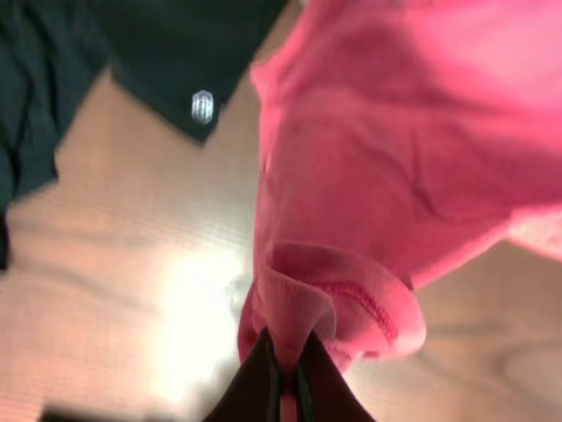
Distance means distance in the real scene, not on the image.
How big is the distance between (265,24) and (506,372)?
425 mm

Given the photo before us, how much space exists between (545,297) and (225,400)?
427 millimetres

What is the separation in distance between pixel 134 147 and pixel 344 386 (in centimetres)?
33.8

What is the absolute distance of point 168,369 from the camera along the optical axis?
0.40 m

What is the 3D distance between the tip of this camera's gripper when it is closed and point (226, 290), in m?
0.29

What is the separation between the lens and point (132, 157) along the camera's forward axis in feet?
1.17

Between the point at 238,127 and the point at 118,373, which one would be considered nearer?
the point at 238,127

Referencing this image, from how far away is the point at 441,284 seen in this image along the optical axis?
1.239 ft

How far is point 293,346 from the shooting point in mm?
83

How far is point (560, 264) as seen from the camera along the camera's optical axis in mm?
372

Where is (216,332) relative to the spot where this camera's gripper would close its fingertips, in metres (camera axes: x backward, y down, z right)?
(-0.292, 0.089, -0.067)

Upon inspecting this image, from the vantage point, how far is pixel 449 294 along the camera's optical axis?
38.0 cm

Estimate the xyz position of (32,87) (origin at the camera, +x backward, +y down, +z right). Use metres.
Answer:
(-0.326, -0.105, -0.212)

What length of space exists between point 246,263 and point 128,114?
17.7 cm

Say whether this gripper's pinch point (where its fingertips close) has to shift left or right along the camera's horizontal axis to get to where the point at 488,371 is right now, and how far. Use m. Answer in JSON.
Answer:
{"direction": "right", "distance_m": 0.219}

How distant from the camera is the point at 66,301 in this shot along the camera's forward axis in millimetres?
382

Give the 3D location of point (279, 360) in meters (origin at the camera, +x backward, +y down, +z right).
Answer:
(-0.078, 0.031, 0.000)

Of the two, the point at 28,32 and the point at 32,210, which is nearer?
the point at 28,32

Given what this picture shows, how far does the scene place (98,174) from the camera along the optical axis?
1.182 feet

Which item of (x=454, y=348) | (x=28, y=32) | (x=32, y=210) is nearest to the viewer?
(x=28, y=32)

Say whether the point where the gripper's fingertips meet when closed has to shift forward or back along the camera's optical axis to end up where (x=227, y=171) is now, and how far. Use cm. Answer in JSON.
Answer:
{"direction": "forward", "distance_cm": 26.4}

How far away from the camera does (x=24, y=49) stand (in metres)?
0.32

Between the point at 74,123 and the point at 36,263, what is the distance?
5.61 inches

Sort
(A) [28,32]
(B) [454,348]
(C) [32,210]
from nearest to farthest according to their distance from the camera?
(A) [28,32], (C) [32,210], (B) [454,348]

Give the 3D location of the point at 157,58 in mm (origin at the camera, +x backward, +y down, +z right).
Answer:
(-330, -132, -107)

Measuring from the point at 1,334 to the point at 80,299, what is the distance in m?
0.09

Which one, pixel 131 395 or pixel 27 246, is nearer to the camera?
pixel 27 246
